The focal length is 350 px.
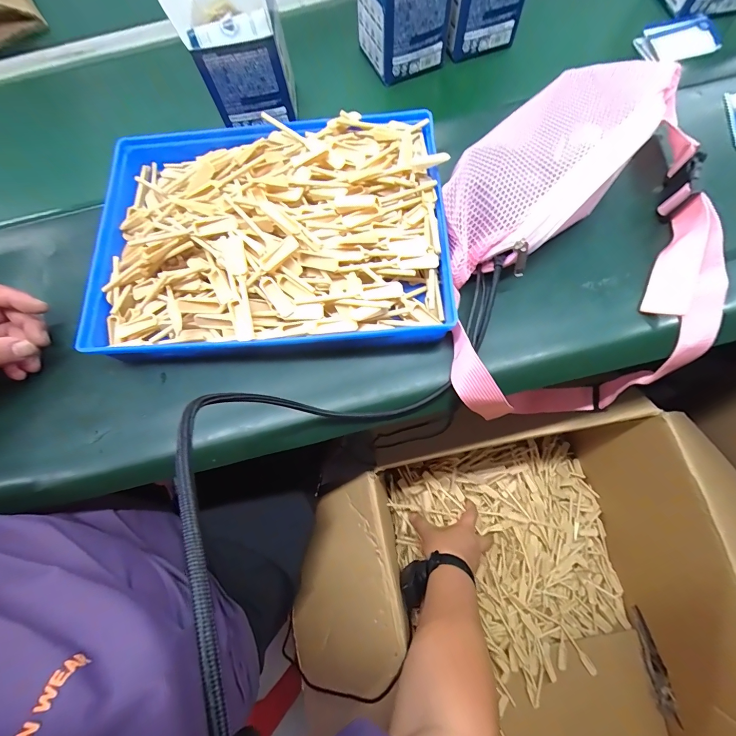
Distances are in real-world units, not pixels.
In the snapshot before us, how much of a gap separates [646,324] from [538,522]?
427 millimetres

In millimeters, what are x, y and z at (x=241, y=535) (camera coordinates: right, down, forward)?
(-149, 197, 412)

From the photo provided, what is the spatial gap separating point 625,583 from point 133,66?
1.079 meters

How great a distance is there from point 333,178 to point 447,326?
0.173 metres

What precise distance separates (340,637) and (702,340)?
51.2 centimetres

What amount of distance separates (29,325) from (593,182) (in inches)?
19.88

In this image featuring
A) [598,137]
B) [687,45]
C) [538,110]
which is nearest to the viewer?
[598,137]

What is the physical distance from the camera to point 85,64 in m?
0.434

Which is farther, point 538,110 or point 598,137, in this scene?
point 538,110

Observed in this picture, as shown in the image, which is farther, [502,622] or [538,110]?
[502,622]

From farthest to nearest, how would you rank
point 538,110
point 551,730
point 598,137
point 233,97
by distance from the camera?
point 551,730, point 233,97, point 538,110, point 598,137

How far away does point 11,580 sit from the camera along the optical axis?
0.749 feet

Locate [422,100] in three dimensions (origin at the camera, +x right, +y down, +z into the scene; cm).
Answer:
(6.9, -33.6, 44.1)

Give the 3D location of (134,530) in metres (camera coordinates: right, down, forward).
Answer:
(-0.224, 0.156, 0.336)

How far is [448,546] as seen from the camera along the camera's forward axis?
512 mm

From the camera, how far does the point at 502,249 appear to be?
29.4 cm

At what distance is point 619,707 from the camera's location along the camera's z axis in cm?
58.0

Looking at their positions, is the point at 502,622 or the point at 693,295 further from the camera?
the point at 502,622

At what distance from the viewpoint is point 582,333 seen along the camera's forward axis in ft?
1.036

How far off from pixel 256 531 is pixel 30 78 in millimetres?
655

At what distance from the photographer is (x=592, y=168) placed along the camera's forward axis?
11.11 inches

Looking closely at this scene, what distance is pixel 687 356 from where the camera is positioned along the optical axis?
31.5cm

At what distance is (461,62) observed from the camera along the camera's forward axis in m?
0.436
